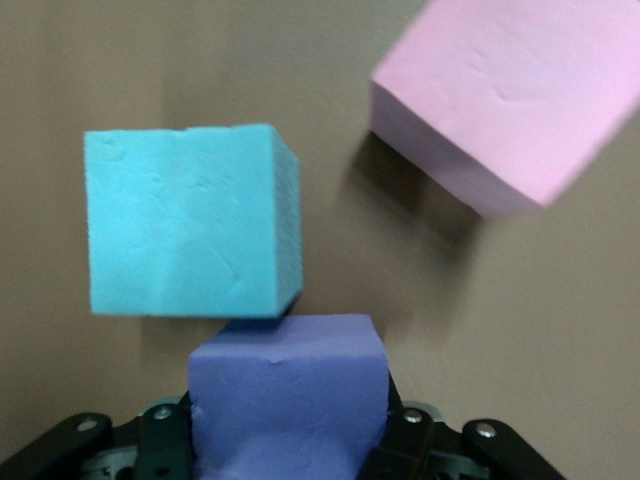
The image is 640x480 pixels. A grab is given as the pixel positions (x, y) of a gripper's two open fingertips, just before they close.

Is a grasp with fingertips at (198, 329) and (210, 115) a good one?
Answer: Yes

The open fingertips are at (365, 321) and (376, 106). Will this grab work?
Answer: No

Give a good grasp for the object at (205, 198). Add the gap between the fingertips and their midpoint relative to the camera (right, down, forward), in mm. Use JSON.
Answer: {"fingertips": [[204, 329], [207, 115]], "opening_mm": 84, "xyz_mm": [-46, -8, 151]}

